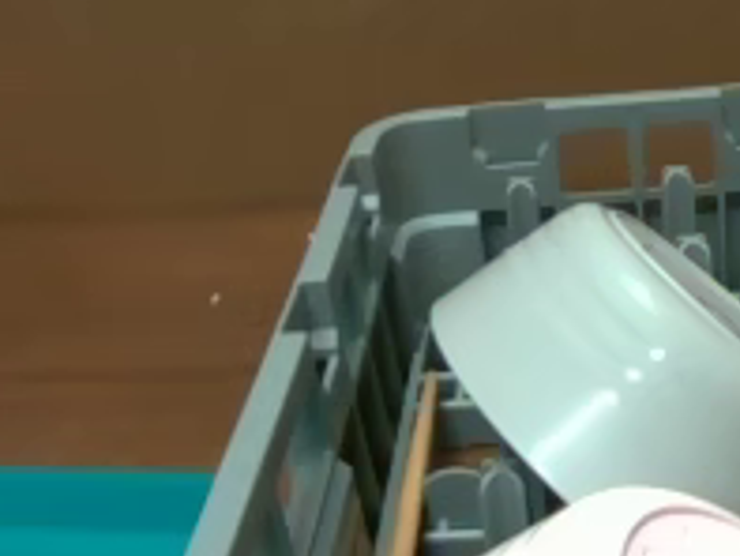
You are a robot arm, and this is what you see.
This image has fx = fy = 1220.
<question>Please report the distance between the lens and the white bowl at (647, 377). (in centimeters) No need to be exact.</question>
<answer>Approximately 26 centimeters</answer>
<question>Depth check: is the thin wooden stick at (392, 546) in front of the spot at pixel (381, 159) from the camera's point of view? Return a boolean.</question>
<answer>True</answer>
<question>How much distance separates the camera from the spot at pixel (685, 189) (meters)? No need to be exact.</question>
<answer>Approximately 0.44 meters</answer>
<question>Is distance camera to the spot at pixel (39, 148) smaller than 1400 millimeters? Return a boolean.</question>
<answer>True</answer>
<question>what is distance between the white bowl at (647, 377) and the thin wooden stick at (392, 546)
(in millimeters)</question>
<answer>Approximately 131 millimeters</answer>
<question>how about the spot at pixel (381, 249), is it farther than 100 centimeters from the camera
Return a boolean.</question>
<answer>False</answer>
